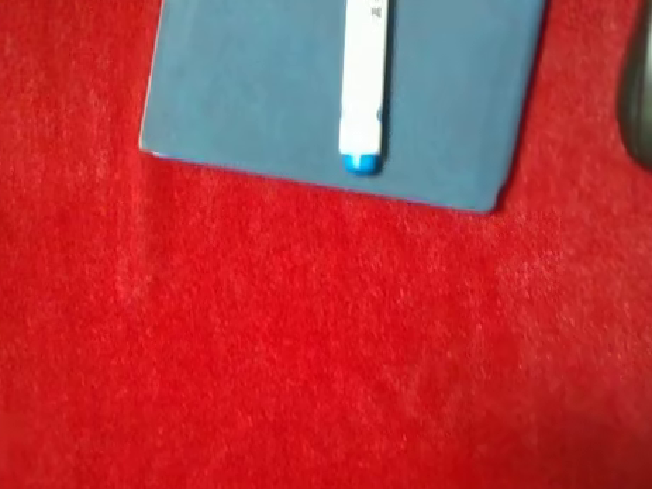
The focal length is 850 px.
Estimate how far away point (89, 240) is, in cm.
38.7
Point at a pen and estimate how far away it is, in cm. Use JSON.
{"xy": [365, 124], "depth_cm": 34.6}
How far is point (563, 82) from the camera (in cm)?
37.0
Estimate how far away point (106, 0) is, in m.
0.38
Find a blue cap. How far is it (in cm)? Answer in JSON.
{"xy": [365, 165], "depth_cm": 34.8}
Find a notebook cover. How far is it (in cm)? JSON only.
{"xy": [245, 75], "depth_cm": 36.1}
